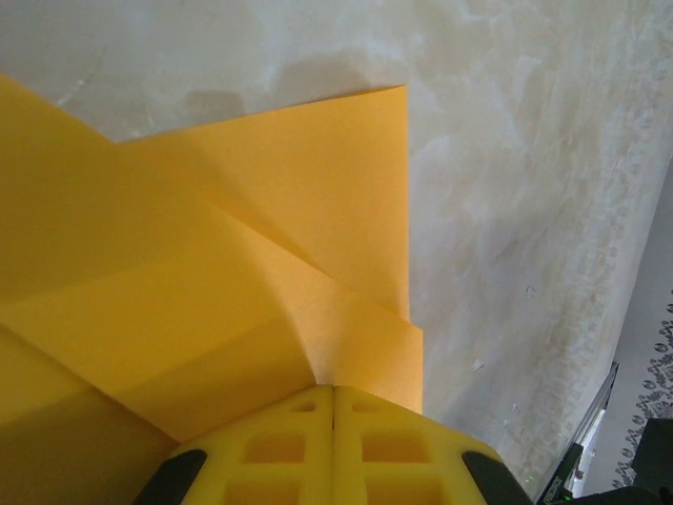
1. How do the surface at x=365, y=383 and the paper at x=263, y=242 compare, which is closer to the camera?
The paper at x=263, y=242.
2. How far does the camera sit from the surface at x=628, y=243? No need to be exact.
Approximately 15 inches.
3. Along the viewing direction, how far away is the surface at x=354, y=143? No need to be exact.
Approximately 3 inches.
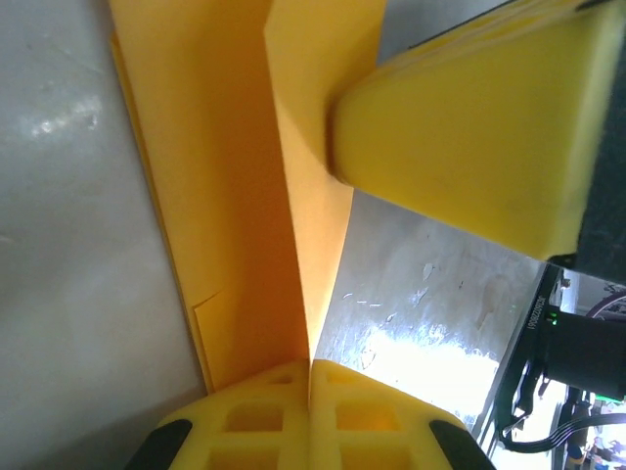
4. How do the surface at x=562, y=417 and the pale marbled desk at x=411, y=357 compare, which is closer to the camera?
The pale marbled desk at x=411, y=357.
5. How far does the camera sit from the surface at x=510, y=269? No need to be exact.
Approximately 10 inches.
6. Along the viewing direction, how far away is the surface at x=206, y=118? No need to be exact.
Approximately 3 inches.
